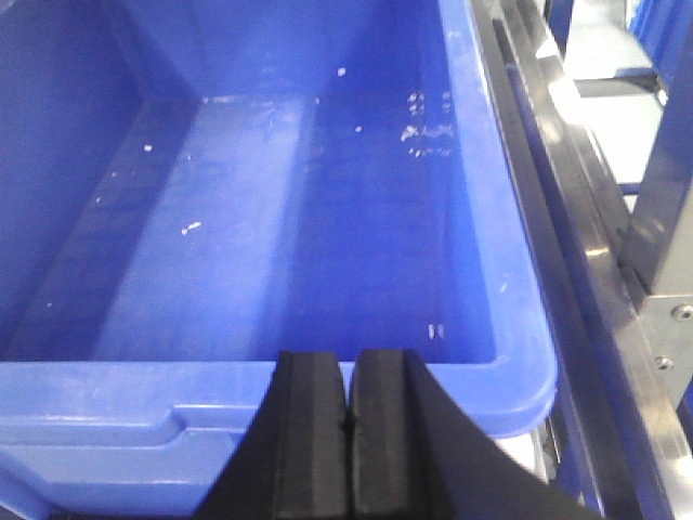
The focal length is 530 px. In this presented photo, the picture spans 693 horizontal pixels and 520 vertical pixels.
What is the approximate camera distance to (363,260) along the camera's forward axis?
419mm

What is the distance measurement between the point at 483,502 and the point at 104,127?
54.9 cm

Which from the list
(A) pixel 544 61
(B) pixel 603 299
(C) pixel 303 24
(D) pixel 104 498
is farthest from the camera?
(A) pixel 544 61

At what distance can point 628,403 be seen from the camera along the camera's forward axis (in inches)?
12.25

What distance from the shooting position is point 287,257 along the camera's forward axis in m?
0.43

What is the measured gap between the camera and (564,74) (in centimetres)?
56.6

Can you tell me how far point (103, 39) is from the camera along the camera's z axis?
536 millimetres

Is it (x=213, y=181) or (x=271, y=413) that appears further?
(x=213, y=181)

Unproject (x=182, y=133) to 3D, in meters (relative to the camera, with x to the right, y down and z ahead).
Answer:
(-0.172, -0.115, 0.563)

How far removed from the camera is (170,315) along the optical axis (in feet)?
1.31

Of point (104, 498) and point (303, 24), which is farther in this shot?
point (303, 24)

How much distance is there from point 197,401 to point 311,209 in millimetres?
312

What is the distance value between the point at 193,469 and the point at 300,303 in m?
0.19

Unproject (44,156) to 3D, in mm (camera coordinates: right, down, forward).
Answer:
(-246, -71, 440)

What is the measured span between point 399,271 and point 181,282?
0.17 m

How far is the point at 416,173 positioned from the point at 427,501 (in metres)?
0.43

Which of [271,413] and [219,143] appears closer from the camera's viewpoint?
[271,413]

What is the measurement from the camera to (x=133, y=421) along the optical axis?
6.26 inches

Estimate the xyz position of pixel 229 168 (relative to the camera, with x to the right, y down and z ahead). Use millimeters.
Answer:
(-113, -72, 515)

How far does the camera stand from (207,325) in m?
0.39

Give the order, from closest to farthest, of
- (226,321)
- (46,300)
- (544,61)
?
(226,321)
(46,300)
(544,61)

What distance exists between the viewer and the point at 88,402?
16.4 centimetres

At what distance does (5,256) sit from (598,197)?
0.46 m
